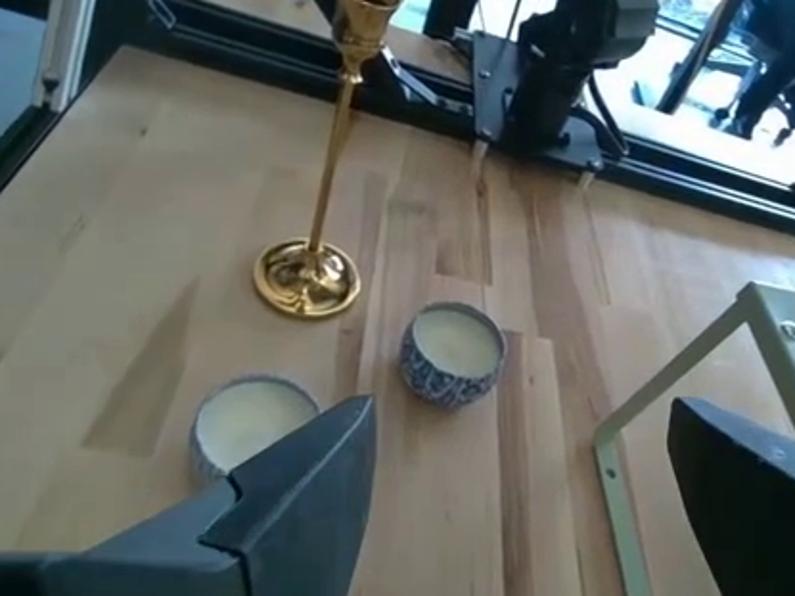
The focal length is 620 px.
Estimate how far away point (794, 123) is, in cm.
287.2
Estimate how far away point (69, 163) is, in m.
0.40
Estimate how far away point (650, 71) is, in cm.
283.3
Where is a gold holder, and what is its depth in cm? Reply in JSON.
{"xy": [307, 280], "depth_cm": 38.6}
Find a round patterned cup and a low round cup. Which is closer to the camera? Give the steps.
Round patterned cup: pixel (261, 407), depth ≈ 30.3 cm
Low round cup: pixel (449, 382), depth ≈ 35.0 cm
Compare the depths: 30.3 < 35.0
Closer: round patterned cup
